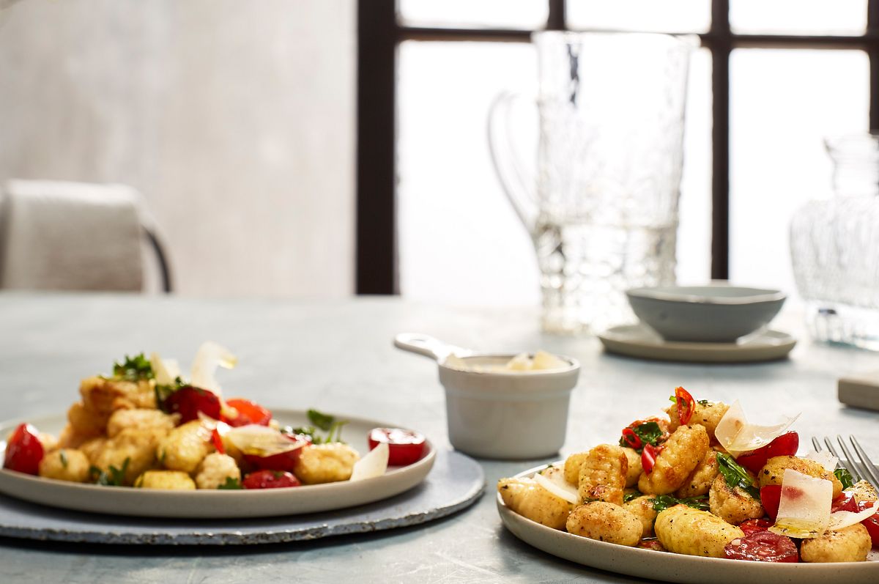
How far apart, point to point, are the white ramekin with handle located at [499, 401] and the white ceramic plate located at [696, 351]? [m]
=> 0.39 metres
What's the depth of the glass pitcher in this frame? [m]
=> 1.38 metres
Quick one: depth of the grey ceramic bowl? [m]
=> 1.28 metres
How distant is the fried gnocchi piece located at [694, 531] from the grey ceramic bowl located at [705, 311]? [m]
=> 0.56 metres
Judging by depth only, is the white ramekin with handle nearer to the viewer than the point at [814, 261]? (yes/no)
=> Yes
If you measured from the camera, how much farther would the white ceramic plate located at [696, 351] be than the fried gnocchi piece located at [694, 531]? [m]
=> 0.54 metres
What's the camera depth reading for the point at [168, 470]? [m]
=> 0.81 metres
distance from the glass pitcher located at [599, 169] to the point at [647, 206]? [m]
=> 0.05 metres
